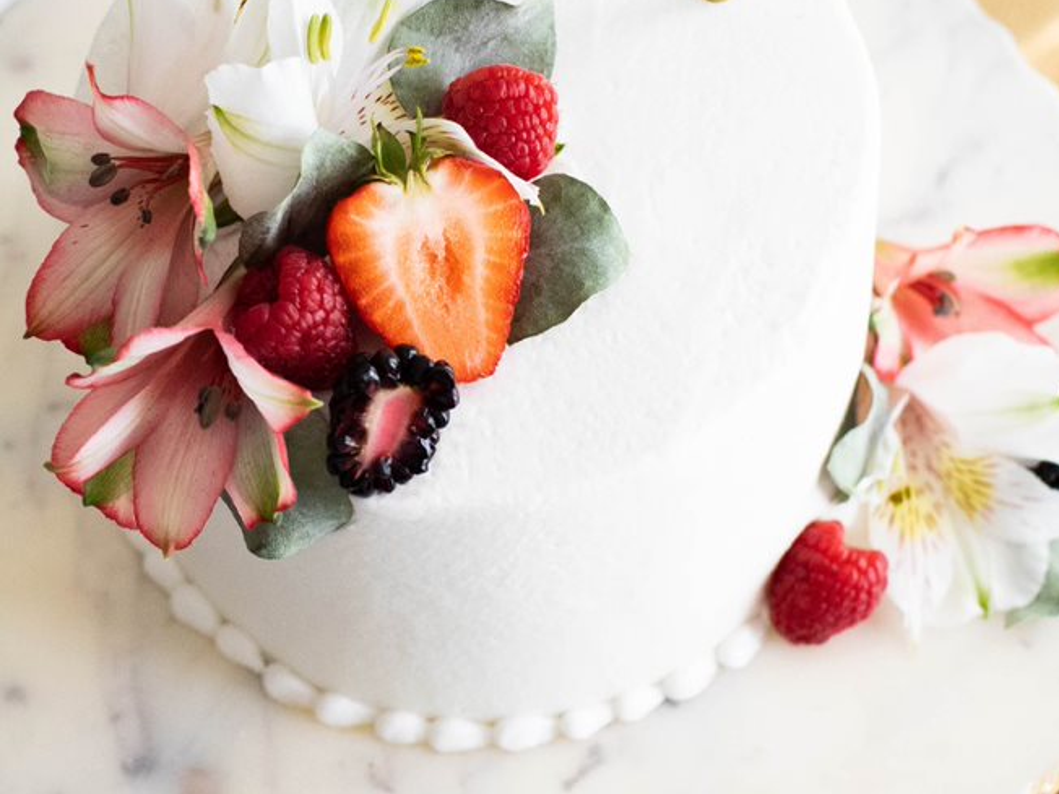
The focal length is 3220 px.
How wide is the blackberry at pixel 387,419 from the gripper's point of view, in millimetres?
19
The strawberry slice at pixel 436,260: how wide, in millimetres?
34
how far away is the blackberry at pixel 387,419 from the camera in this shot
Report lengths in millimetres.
544
